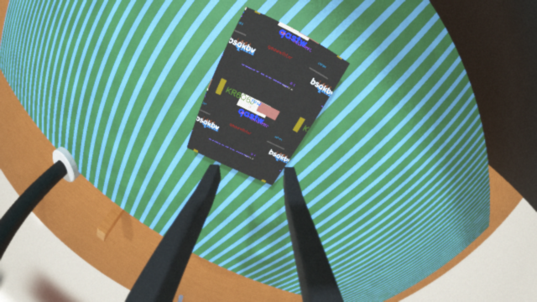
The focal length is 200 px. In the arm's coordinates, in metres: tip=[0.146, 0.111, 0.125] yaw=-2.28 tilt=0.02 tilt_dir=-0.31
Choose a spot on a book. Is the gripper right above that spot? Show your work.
Book: pixel (263, 96)
Where the gripper would land: (262, 110)
Gap right in the picture ≈ 0.001 m
Gap up in the picture ≈ 0.017 m
Picture right, in the arm's axes = (cos(yaw), sin(yaw)) = (cos(-2.28), sin(-2.28)) = (-0.651, -0.759)
Picture up, in the arm's axes = (-sin(yaw), cos(yaw)) = (0.759, -0.651)
Move = gap right × picture right + gap up × picture up = 0.001 × (-0.651, -0.759) + 0.017 × (0.759, -0.651) = (0.012, -0.012) m
Goal = tip + move = (0.146, 0.111) + (0.012, -0.012) = (0.158, 0.099) m
Distance to move = √(0.012² + (-0.012)²) = 0.017 m
Lined up (within 0.02 m)? 0.017 < 0.02, so yes
